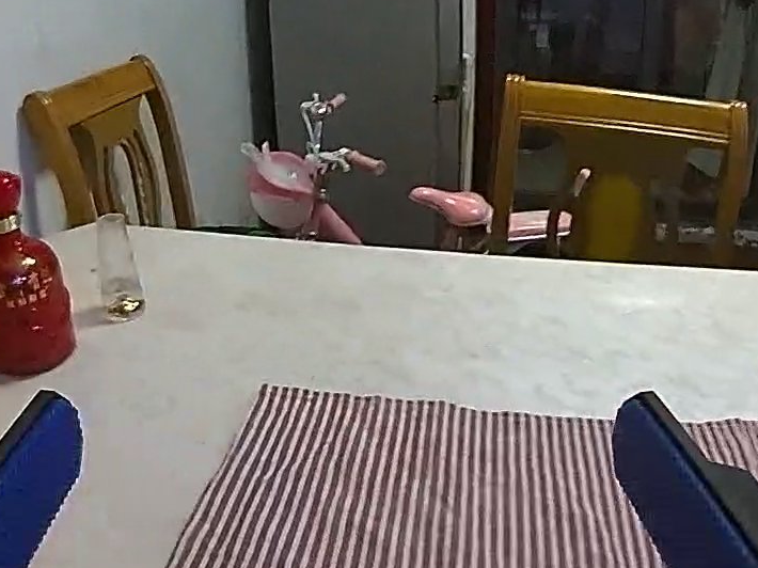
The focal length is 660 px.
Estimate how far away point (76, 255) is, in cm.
85.0
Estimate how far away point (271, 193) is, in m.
1.637
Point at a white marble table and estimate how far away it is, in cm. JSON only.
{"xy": [454, 321], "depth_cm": 68.9}
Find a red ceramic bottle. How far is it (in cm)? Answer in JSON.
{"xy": [22, 289], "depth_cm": 56.8}
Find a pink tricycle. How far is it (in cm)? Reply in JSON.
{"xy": [282, 192], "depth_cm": 163.6}
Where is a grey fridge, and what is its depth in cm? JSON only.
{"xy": [364, 12], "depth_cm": 187.3}
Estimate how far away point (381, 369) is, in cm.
61.2
